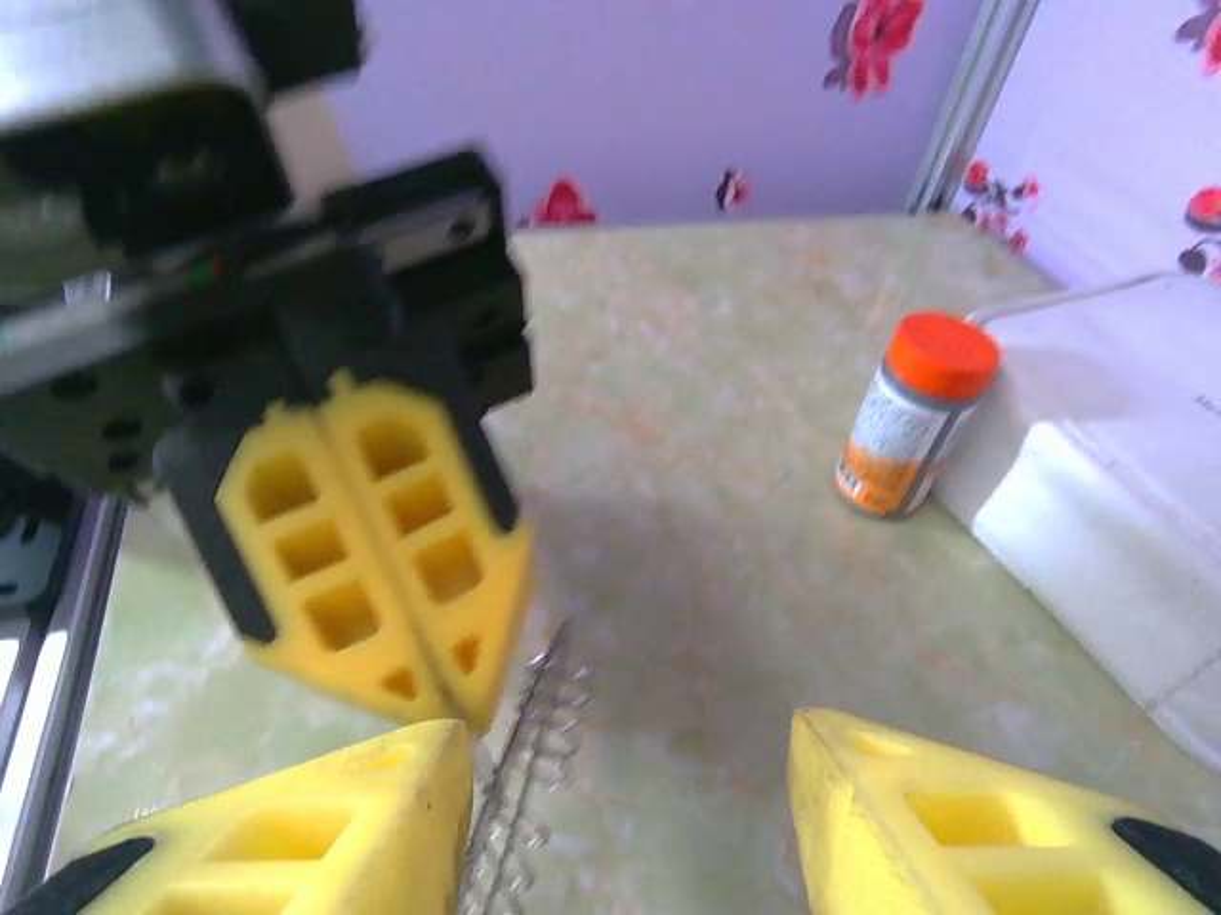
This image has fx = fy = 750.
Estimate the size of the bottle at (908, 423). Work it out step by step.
True size ≈ 11.4 cm
Endpoints: (866, 509), (962, 318)
Size in the image = sqrt((962 - 866)^2 + (509 - 318)^2) = 214 px
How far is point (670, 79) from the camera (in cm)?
65.9
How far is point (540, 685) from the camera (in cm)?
33.2
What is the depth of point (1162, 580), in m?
0.33
